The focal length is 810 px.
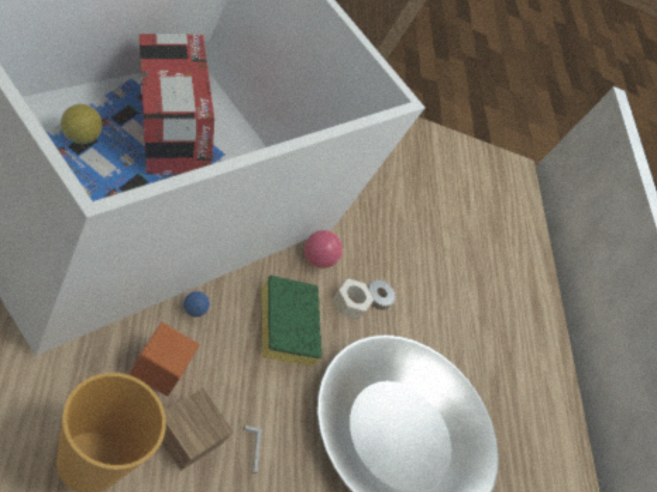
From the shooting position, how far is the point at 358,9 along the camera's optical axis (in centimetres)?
223.9

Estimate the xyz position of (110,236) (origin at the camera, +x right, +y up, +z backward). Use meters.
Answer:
(-0.171, 0.008, -0.634)

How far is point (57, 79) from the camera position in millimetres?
915

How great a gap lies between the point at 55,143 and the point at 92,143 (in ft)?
0.130

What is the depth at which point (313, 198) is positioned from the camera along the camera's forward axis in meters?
0.864

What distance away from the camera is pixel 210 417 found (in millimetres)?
750

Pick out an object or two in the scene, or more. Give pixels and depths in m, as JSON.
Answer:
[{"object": "sponge", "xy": [291, 322], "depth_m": 0.862}, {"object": "nut", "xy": [347, 303], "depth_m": 0.916}, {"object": "block", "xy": [193, 429], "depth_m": 0.736}]

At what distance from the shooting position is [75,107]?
85.4 cm

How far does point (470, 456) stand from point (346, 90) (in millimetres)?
424

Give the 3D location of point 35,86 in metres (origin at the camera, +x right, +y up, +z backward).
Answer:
(-0.327, 0.178, -0.903)

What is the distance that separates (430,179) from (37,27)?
0.558 m

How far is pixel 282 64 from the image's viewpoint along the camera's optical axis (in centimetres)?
96.0

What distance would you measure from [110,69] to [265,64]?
0.605ft

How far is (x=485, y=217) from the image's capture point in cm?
114.8

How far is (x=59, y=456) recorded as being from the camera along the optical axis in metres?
0.664
